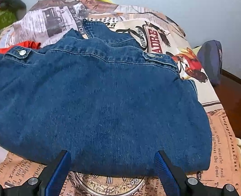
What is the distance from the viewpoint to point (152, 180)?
0.534 ft

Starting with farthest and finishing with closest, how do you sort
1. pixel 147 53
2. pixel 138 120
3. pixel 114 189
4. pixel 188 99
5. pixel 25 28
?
pixel 25 28 → pixel 147 53 → pixel 188 99 → pixel 138 120 → pixel 114 189

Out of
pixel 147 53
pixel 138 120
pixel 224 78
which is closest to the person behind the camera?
pixel 138 120

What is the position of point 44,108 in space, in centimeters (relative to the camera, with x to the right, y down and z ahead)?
(-10.4, 1.2, 17.2)

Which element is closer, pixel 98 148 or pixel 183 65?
pixel 98 148

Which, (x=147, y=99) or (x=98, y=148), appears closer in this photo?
(x=98, y=148)

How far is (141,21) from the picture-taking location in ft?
1.42

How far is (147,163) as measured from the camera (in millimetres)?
155

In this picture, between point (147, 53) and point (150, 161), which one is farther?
point (147, 53)

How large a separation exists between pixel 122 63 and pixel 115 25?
273 mm

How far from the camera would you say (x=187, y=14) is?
1059 millimetres

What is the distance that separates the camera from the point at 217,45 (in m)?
1.05

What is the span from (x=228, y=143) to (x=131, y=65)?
0.24m

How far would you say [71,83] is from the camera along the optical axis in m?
0.19

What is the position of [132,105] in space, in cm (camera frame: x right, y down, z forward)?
(1.6, 1.1, 19.2)

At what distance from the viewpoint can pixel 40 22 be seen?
415mm

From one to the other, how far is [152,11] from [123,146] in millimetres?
622

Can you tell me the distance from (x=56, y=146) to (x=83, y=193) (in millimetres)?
67

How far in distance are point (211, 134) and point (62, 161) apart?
8.10 inches

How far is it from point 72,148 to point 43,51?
8.41 inches

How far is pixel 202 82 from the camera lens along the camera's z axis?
0.37 meters

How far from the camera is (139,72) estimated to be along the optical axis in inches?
9.10

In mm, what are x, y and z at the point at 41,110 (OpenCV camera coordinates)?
(-109, 14, 171)
